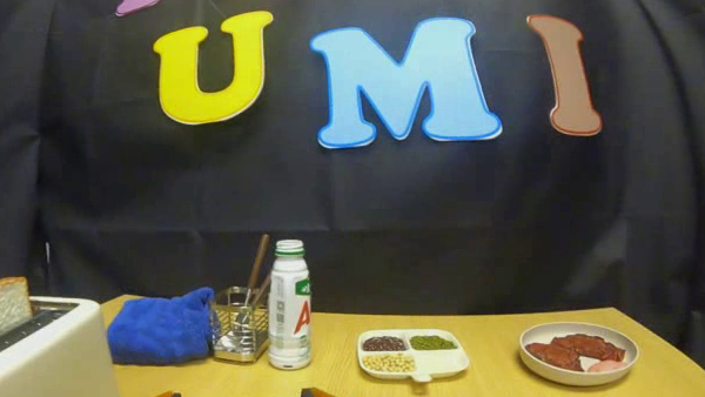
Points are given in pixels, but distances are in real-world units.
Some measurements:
Euclidean distance the spot at x=214, y=375 to the spot at x=220, y=204 - 439mm.
Euclidean distance the spot at x=387, y=143 to the spot at x=181, y=55 - 551mm.
Euclidean distance the spot at x=165, y=215 to the spot at x=29, y=148 - 550mm.
the spot at x=214, y=375 range from camera - 447mm.
camera depth of the spot at x=181, y=55 - 819mm.
depth to the spot at x=220, y=204 - 782mm.
the spot at x=387, y=143 depth (from camera) - 733mm.
estimated depth of the spot at x=470, y=390 - 426mm.
